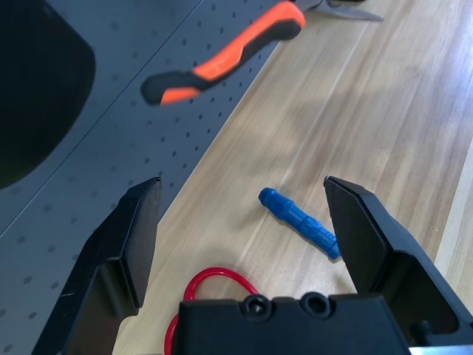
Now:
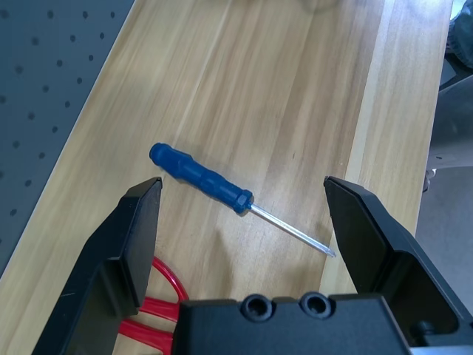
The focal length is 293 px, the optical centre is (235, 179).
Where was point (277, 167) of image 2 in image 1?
hidden
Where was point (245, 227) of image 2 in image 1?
[336, 273]
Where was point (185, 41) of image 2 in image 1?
[295, 108]
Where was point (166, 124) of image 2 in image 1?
[273, 173]
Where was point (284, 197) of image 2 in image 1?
hidden
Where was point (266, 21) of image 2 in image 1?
[368, 98]
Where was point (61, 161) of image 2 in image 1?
[183, 191]
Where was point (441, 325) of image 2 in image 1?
on the gripper
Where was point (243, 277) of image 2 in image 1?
hidden
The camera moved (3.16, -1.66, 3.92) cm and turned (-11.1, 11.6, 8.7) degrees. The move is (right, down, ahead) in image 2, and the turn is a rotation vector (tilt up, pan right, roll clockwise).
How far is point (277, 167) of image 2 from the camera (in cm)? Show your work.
Match in image 1: hidden, so can't triangulate
Estimated depth ≈ 22.9 cm
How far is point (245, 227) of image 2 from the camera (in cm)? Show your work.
Match in image 1: (336, 273)
Lens distortion: small
Without the rotation = (336, 273) rotated by (11.1, -11.6, -8.7) degrees = (278, 200)
Disparity in x = 278 − 245 = 33 px
Pixels from centre = 278 − 235 = 43 px
Depth = (focal length × move right − pixels from centre × move ahead) ÷ disparity = (293 × 3.16 − 43 × 3.92) ÷ 33 = (925.88 − 168.56) ÷ 33 = 757.32 ÷ 33 = 22.9 cm
